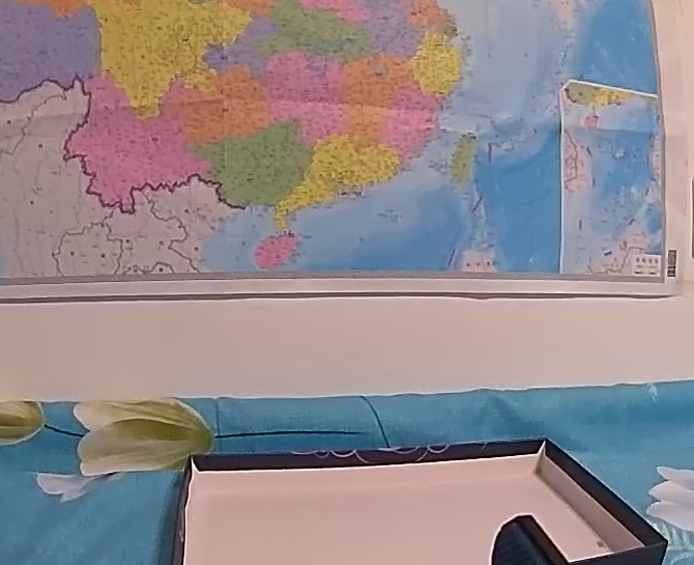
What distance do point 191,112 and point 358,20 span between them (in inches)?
6.77

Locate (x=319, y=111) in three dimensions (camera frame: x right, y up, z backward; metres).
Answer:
(-0.021, 0.150, -0.547)

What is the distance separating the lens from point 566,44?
1.909 feet

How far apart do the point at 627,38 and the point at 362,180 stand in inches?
13.20

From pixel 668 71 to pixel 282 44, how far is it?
41.5 centimetres

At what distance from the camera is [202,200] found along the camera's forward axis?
540 mm

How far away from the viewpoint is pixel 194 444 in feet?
1.752

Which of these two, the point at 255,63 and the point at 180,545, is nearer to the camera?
the point at 180,545

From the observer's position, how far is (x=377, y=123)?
0.557 m

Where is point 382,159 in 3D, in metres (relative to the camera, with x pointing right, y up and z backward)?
(0.033, 0.109, -0.562)

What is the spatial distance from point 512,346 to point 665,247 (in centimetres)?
21.1

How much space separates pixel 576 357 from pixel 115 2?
1.812 feet

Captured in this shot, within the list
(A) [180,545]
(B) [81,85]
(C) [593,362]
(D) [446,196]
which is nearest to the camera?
(A) [180,545]

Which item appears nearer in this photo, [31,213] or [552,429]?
[31,213]

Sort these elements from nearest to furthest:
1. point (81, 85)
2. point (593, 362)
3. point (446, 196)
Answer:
1. point (81, 85)
2. point (446, 196)
3. point (593, 362)

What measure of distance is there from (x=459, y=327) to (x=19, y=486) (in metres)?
0.411

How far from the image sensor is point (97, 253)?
0.529 m

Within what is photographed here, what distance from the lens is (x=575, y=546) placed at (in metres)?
0.393

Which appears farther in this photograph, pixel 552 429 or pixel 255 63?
pixel 552 429

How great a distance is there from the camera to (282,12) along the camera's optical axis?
1.739 ft

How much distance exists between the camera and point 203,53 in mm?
524

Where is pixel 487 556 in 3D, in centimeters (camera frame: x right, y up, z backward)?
(9.7, -17.4, -38.3)

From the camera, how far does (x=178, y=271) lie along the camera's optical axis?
54.3cm
